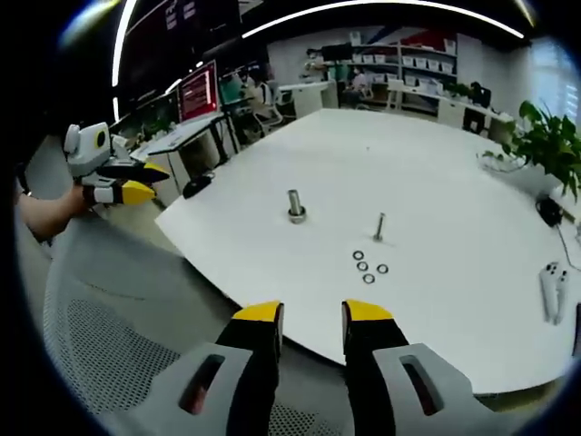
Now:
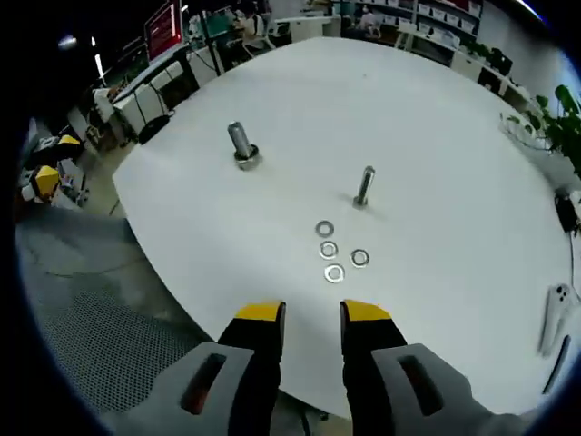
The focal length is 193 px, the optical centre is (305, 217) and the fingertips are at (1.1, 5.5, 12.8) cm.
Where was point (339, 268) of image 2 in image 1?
[371, 276]
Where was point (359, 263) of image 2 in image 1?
[383, 272]
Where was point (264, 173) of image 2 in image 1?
[311, 225]
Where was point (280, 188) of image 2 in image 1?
[324, 234]
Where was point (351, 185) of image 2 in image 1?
[371, 227]
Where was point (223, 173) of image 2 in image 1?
[279, 225]
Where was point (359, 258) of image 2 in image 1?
[383, 269]
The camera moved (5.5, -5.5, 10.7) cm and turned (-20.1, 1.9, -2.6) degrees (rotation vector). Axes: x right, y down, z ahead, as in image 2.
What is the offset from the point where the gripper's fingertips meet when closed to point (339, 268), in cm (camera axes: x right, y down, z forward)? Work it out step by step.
Match in image 1: (371, 276)
Lens distortion: too large to triangulate
Depth by eye ≈ 18.4 cm
Right of the camera = (x - centre x) · depth / focal length = (339 - 305) · 18.4 / 193 = 3.2 cm
Down from the camera = (y - centre y) · depth / focal length = (268 - 217) · 18.4 / 193 = 4.9 cm
From the fingertips = (right, down, depth) - fingertips = (3.2, 4.9, 18.4) - (1.1, 5.5, 12.8) = (2.1, -0.6, 5.6) cm
Would the fingertips close on that exact spot? no
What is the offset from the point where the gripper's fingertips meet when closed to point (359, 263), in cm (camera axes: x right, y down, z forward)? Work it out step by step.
Match in image 1: (383, 272)
Lens distortion: too large to triangulate
Depth by eye ≈ 18.3 cm
Right of the camera ≈ 5.4 cm
Down from the camera ≈ 4.6 cm
From the fingertips = (right, down, depth) - fingertips = (5.4, 4.6, 18.3) - (1.1, 5.5, 12.8) = (4.3, -0.9, 5.5) cm
Would the fingertips close on that exact spot? no
